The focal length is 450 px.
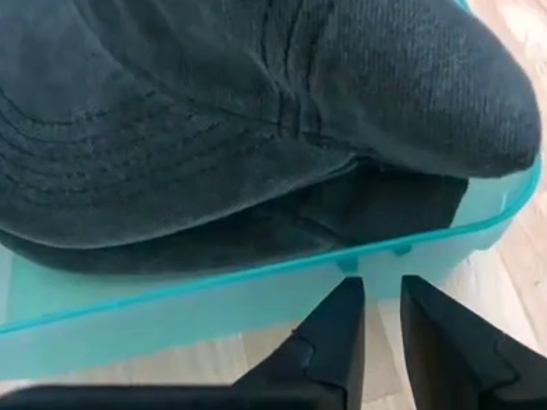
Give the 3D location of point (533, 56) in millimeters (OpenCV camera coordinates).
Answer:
(115, -66, 188)

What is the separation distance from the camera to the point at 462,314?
0.254ft

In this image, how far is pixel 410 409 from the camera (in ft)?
0.449

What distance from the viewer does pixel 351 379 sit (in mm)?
68

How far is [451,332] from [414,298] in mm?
16

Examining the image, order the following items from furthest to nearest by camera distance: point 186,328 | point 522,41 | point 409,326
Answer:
point 522,41 > point 186,328 > point 409,326

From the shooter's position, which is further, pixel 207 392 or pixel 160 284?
pixel 160 284

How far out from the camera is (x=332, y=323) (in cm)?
7.7

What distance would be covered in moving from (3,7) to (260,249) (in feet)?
0.341

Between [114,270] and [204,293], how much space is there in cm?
3.5

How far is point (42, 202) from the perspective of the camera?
0.152m

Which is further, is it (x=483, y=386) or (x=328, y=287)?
(x=328, y=287)

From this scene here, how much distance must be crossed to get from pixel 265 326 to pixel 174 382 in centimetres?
3.7

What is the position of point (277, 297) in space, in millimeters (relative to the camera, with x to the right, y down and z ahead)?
(2, 33, 162)

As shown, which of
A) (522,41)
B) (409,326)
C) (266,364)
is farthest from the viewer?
(522,41)

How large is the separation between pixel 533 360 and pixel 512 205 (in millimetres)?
112

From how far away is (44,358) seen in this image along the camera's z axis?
0.173 metres

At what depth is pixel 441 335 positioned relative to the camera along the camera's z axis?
0.070m

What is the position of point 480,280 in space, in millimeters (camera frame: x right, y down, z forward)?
(73, 27, 150)

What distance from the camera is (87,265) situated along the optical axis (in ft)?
0.582

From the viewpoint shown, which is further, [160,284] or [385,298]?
[160,284]

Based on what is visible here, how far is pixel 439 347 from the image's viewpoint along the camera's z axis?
7.1 centimetres
